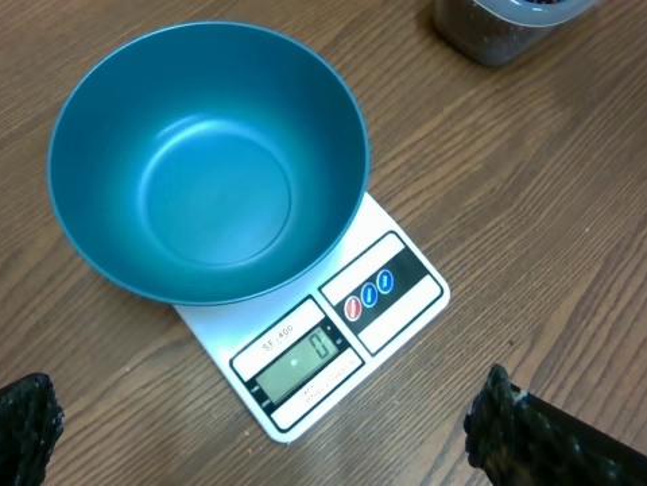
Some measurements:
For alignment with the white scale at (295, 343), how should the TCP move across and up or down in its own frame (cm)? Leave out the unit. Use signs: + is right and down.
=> [1.5, 10.5]
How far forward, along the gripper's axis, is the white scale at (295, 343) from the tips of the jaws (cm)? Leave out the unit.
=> 14.9
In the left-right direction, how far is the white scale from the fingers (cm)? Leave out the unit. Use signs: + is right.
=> 1.5
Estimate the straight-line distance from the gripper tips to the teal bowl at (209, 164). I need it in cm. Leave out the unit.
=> 22.5
